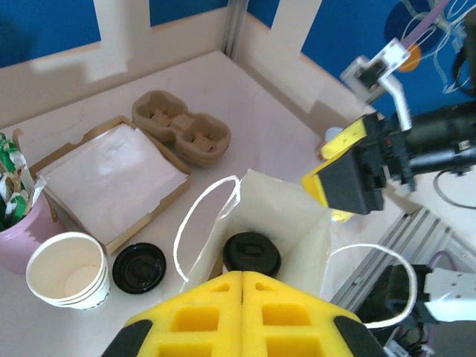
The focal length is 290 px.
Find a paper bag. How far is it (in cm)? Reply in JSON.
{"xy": [275, 208], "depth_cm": 40.5}
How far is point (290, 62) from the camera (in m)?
0.815
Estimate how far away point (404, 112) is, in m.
0.256
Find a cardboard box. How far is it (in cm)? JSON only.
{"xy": [113, 123], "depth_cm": 62.1}
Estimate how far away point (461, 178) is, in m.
0.643
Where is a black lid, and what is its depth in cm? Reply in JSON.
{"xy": [139, 265], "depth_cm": 51.4}
